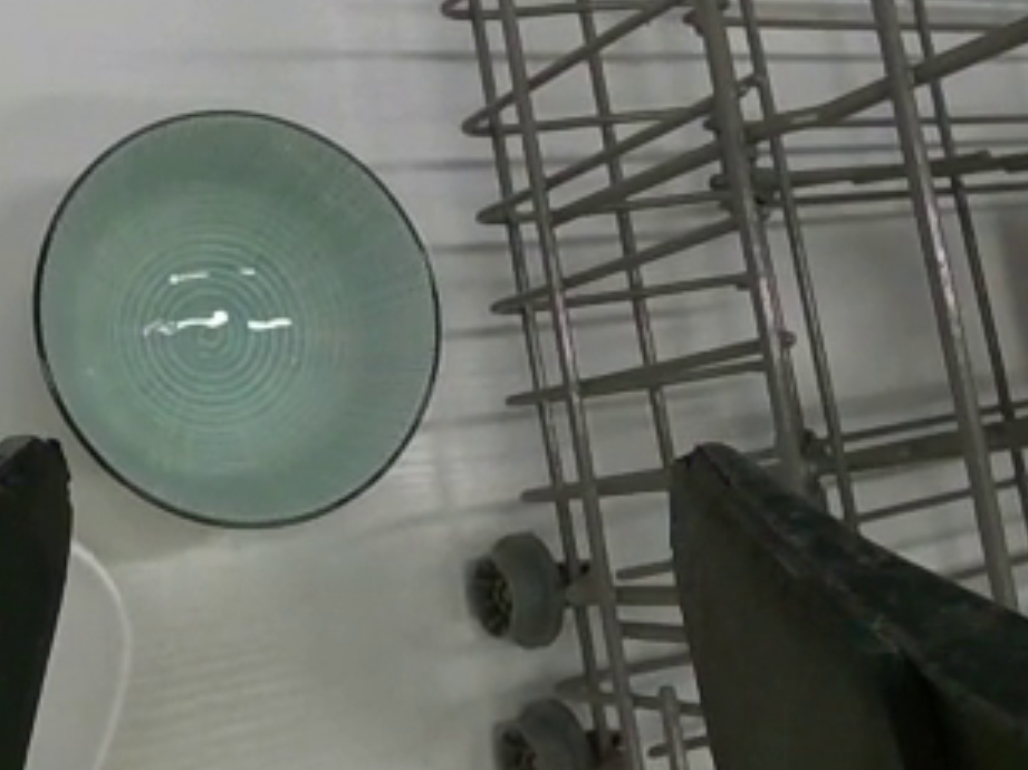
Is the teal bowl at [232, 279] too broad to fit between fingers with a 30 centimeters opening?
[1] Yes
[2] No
[2]

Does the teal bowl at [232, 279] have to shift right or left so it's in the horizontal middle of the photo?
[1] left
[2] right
[2]

